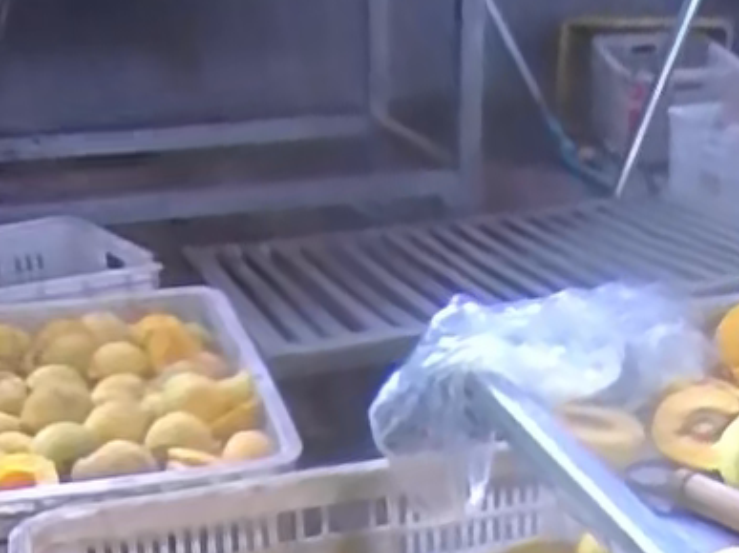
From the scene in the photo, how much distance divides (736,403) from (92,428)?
68.9cm

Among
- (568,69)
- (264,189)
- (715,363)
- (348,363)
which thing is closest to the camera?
(715,363)

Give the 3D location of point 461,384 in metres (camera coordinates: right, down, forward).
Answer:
(0.061, 0.072, 0.743)

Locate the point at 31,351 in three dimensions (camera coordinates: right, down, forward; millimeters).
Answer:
(-428, 96, 1433)

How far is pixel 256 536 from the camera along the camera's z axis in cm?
96.9

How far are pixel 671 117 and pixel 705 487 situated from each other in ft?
6.800

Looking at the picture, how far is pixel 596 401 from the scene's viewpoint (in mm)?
716

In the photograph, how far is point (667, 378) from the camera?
0.747 metres

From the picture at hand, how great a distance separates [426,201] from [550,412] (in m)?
1.983

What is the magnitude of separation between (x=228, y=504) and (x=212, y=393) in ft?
0.810

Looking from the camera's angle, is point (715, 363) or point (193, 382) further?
point (193, 382)

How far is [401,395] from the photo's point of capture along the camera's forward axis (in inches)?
30.08

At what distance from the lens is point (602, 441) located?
2.203ft

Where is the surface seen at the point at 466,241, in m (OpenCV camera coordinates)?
(0.200, -0.072, 2.288)

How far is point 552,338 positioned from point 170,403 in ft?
1.857

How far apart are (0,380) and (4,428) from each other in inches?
7.65

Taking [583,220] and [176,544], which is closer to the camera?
[176,544]

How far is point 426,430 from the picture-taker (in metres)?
0.783

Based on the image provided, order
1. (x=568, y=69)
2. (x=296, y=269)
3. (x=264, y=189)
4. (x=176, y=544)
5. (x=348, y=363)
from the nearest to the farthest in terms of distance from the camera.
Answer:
1. (x=176, y=544)
2. (x=348, y=363)
3. (x=296, y=269)
4. (x=264, y=189)
5. (x=568, y=69)

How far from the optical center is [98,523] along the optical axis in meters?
0.931

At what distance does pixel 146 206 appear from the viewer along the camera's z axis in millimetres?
2922

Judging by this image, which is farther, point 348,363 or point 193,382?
point 348,363

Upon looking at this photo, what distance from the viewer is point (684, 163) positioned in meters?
2.666
